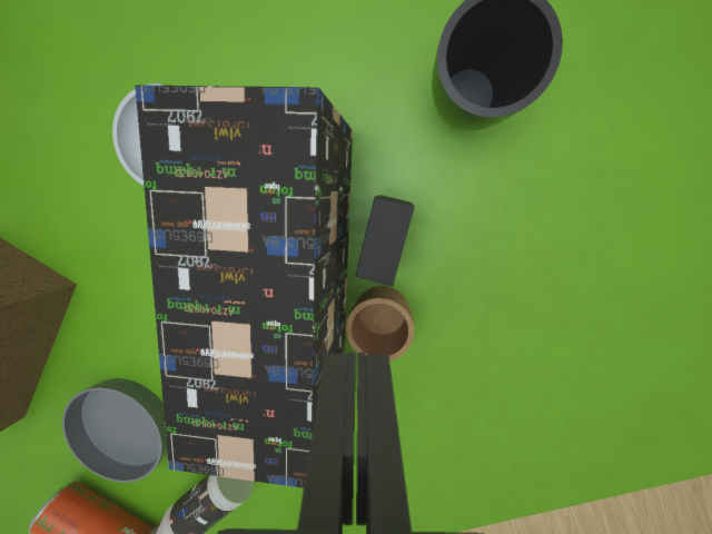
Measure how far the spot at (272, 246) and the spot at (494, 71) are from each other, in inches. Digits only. 8
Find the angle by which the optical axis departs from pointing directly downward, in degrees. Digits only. 14
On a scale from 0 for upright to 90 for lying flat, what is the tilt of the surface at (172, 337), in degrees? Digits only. 90
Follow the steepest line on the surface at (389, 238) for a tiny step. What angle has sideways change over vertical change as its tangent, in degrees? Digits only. 90
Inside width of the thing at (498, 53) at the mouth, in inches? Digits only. 2
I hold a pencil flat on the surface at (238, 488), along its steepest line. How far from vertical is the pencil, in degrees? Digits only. 0
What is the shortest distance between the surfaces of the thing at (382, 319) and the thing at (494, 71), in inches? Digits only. 5
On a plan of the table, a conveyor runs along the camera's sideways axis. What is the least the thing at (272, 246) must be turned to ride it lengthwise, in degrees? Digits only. 88
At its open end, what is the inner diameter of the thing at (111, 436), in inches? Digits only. 4
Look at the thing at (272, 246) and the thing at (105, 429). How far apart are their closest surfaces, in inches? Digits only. 4
